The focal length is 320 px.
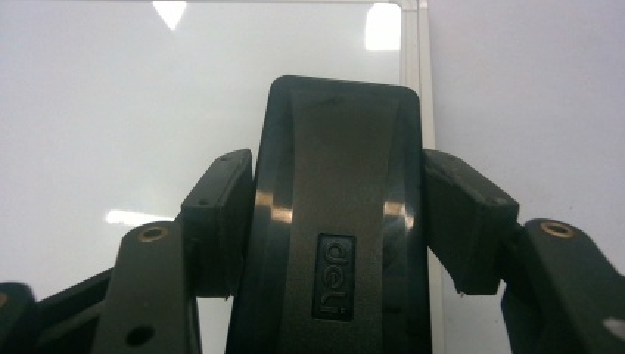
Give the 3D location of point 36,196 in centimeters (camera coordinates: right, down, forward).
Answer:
(-14.8, 1.1, 17.1)

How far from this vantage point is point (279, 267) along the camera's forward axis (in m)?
0.076

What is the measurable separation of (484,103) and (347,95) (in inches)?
4.90

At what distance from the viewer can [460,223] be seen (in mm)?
75

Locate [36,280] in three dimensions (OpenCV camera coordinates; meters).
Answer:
(-0.133, 0.050, 0.153)

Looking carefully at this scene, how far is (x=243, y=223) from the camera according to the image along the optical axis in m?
0.083

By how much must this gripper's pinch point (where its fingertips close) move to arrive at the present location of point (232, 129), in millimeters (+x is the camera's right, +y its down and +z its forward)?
(-54, -33, 68)

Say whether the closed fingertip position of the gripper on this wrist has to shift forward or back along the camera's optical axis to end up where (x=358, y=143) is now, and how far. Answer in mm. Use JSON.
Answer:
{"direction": "back", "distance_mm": 23}

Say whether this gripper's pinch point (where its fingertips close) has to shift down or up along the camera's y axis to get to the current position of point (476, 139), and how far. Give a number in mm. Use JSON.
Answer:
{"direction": "up", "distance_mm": 27}

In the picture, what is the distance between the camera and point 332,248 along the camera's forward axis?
3.05 inches

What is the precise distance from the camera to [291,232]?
79 mm

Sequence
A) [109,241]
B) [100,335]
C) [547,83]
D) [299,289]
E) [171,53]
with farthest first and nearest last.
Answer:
1. [171,53]
2. [547,83]
3. [109,241]
4. [299,289]
5. [100,335]

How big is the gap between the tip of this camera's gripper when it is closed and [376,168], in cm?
2.9

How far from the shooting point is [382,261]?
0.251ft

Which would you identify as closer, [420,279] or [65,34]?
[420,279]

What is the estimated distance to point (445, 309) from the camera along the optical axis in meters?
0.137

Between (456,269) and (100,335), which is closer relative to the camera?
(100,335)

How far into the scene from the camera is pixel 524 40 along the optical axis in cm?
20.3

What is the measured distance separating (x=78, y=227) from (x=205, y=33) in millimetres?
141

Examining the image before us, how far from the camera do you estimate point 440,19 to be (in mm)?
215

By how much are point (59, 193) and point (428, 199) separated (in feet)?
0.615

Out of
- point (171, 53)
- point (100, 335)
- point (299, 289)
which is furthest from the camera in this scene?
point (171, 53)

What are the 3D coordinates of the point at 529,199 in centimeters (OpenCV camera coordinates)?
(10.7, 1.1, 15.6)

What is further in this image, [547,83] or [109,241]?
[547,83]

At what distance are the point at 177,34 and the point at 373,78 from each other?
135 millimetres

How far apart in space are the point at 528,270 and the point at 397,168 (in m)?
0.037

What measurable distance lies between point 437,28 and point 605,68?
0.326 ft
